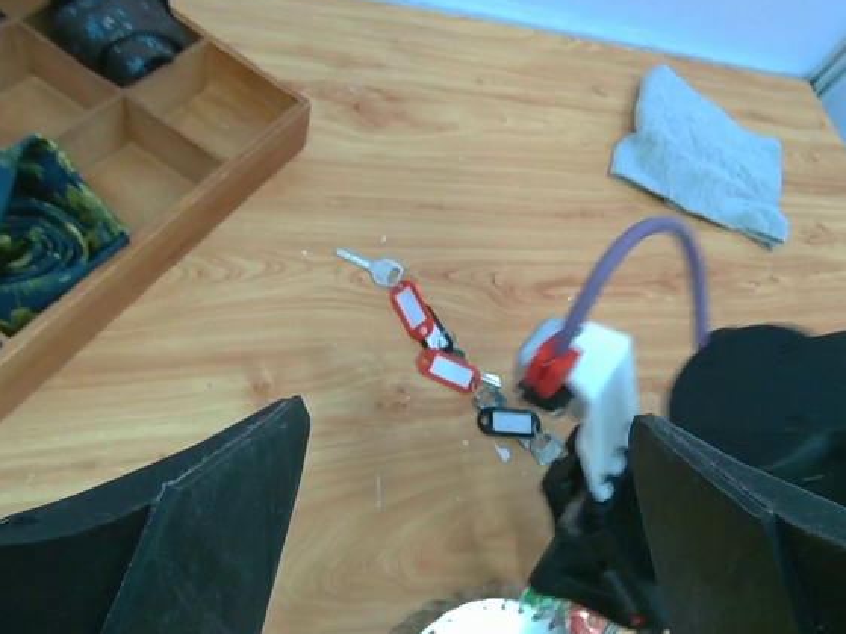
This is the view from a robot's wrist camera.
Input: If the bare key at column 386, row 271 were slid left in the camera's view with the gripper held still, would the two get closer?
a. no
b. yes
Output: a
Input: If the gripper sweeps from the far right of the camera view to the far left, does it pass the bare key at column 386, row 271 before or after passing its current position?
a. before
b. after
Output: b
